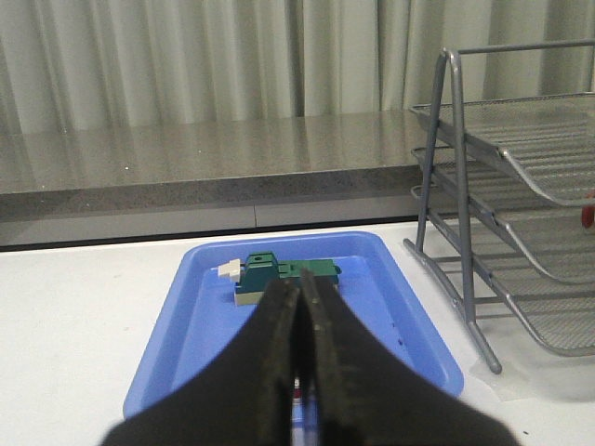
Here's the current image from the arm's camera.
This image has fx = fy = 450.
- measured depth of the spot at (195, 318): 0.511 meters
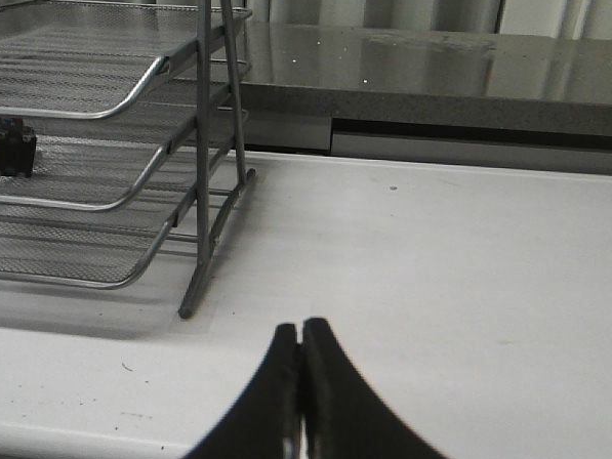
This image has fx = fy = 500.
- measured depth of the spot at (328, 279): 0.442 meters
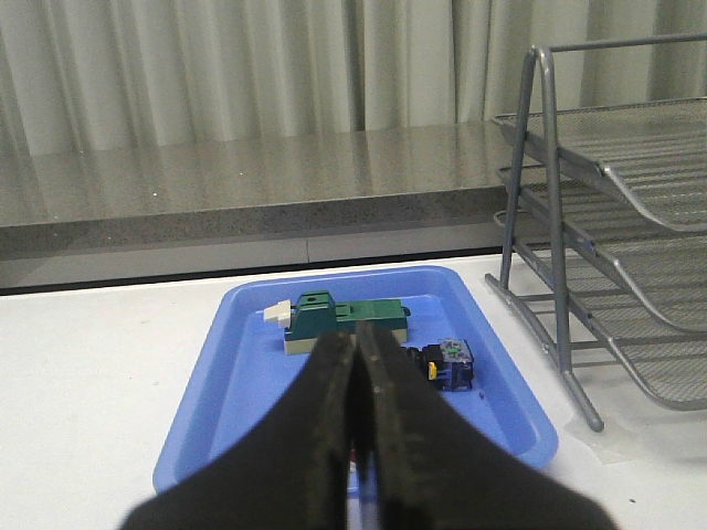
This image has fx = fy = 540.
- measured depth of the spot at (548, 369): 0.481 meters
